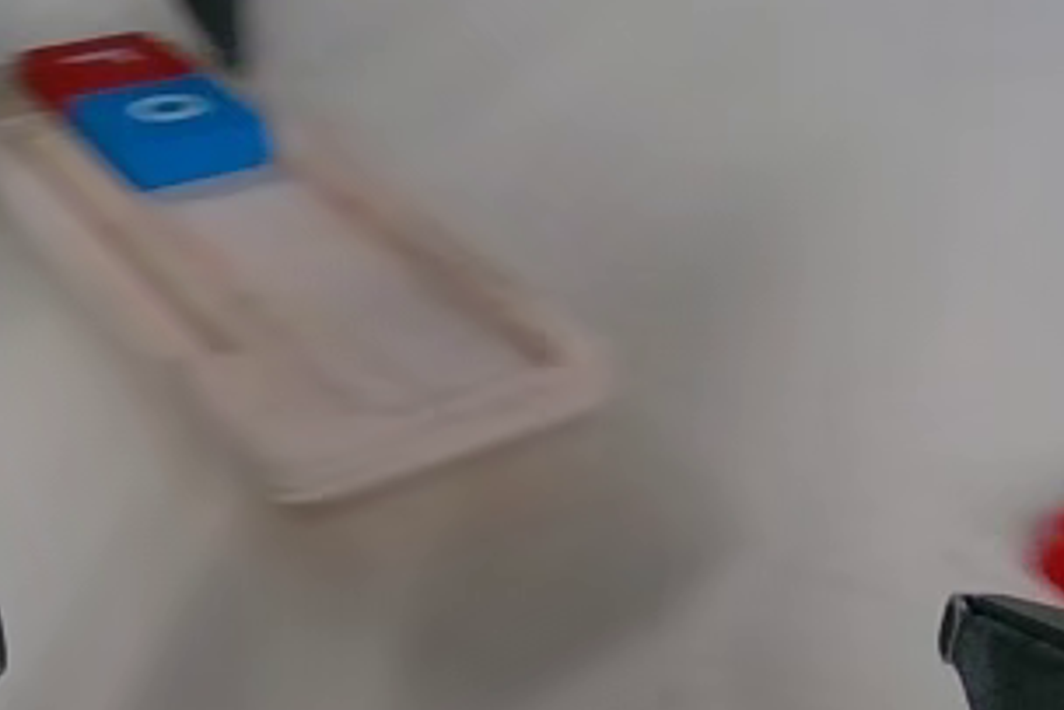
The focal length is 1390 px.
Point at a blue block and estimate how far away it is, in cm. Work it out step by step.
Position in the image: (180, 131)
Endpoints: (95, 148), (256, 114)
Size in pixels = √((256 - 95)² + (148 - 114)²) = 165 px
Actual size ≈ 3.3 cm
Distance = focal length · actual size / size in pixels = 1390 · 3.3 / 165 = 27.8 cm
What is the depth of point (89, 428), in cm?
22.6
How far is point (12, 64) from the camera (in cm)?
30.6
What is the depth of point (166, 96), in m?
0.286
